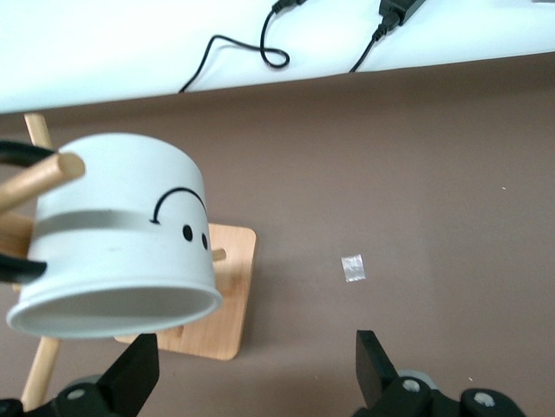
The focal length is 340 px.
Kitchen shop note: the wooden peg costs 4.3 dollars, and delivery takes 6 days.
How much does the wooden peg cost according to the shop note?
4.3 dollars
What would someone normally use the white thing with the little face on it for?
Drinking, such as coffee or tea
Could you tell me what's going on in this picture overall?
A white mug with a simple face drawn on it hangs upside down on a wooden rack above a brown surface. Black gripper fingers reach in from the bottom edge, and a small shiny square lies to the right. Black cables run across a bright white area at the top.
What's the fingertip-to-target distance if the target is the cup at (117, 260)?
7.7 centimeters
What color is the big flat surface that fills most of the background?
Brown, or brownish gray
